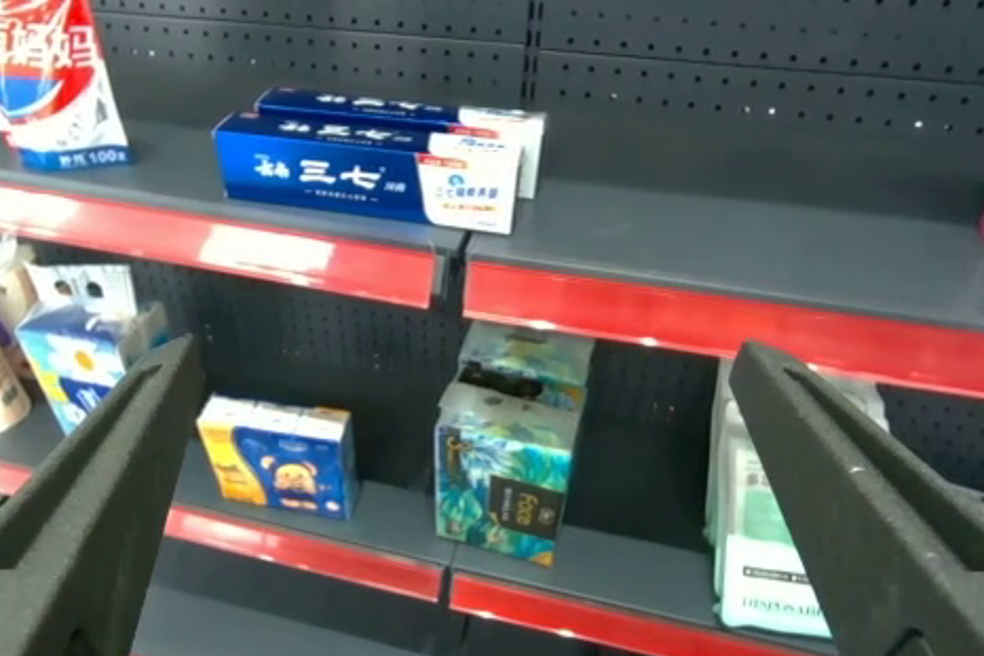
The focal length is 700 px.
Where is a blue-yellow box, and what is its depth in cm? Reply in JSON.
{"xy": [279, 458], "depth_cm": 74.3}
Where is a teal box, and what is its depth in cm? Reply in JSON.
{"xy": [509, 456], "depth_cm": 65.9}
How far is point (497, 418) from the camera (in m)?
0.66
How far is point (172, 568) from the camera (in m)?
1.16
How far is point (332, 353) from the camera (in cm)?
99.4
